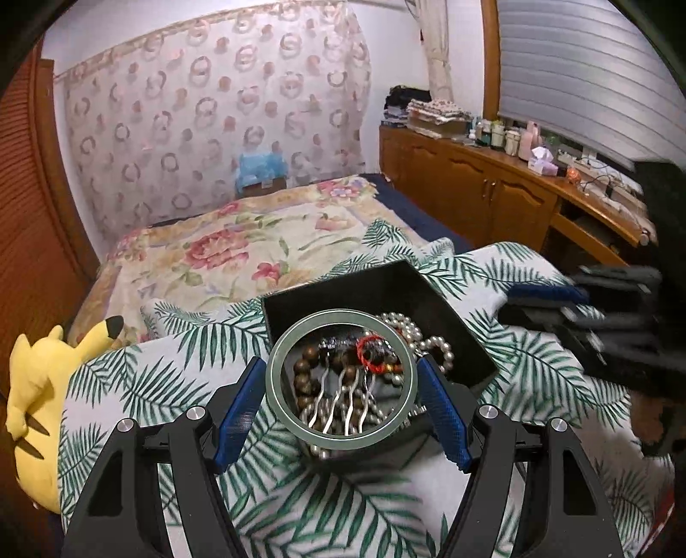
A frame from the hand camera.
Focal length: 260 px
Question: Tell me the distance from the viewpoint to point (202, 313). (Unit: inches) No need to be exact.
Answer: 23 in

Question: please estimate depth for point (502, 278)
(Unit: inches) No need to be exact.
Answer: 11 in

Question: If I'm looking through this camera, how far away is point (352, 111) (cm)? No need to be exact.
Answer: 166 cm

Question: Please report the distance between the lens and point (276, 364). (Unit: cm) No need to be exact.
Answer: 12 cm

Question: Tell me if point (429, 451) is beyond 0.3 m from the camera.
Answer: no

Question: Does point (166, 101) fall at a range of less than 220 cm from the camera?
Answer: yes

